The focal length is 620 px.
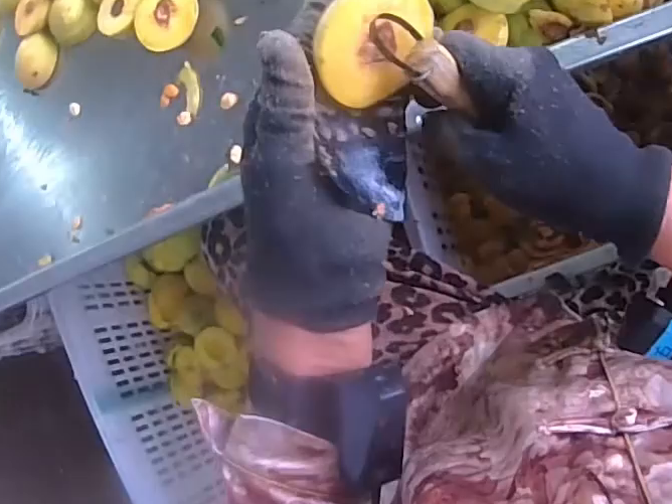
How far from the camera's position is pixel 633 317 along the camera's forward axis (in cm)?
29.7

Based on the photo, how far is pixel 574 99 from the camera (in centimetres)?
26.4

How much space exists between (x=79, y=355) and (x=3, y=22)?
45.0 cm

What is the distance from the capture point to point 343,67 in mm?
291

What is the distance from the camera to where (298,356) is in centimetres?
32.0

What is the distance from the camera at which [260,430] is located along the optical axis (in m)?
0.323

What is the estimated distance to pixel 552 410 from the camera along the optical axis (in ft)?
0.830

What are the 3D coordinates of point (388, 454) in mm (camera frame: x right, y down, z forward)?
(26, 104, 305)

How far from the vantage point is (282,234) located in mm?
293

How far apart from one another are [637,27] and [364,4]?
8.24 inches

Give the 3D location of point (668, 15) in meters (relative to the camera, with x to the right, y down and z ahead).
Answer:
(0.223, -0.158, 0.351)

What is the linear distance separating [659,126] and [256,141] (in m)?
0.524

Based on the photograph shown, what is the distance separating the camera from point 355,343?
32.6 cm

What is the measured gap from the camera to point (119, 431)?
2.556 feet

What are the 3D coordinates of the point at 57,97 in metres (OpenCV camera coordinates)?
(-0.311, -0.169, 0.625)
